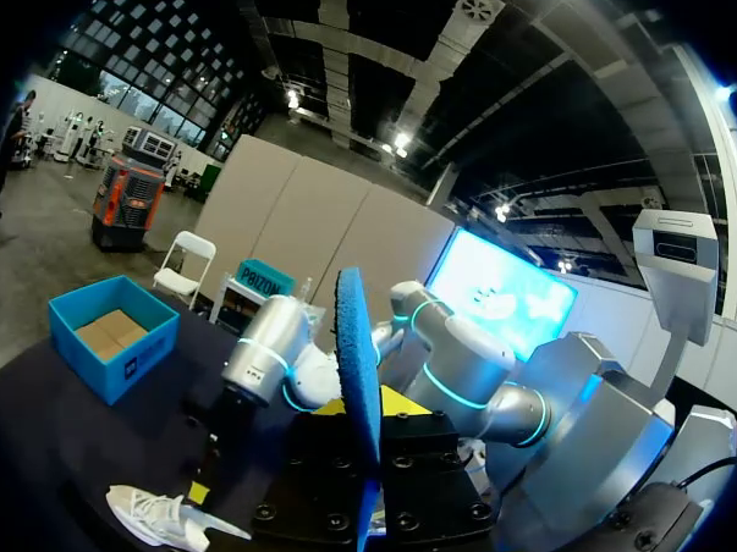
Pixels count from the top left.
Camera distance of pixel x=424, y=130? (Unit: metres) Round it. Number only.
Answer: 5.2
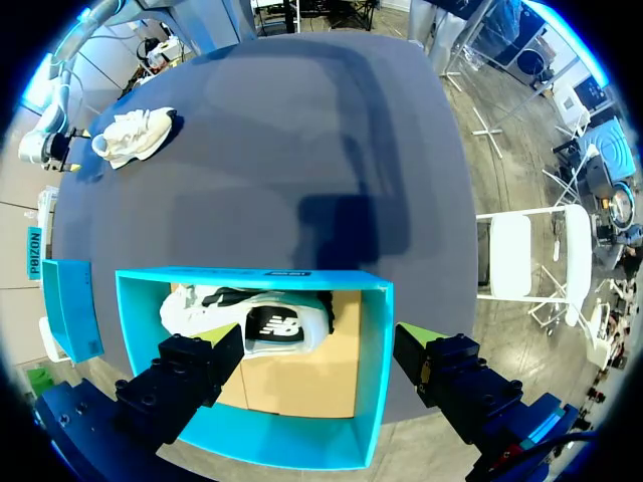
Camera distance of pixel x=192, y=149? (Unit: metres) Round it. Number only.
Answer: 0.4
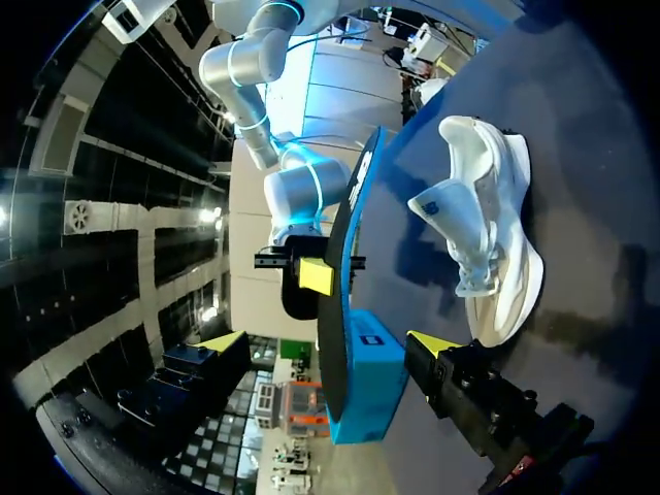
Camera distance of pixel x=342, y=125? (Unit: metres) Round it. Number only.
Answer: 2.0
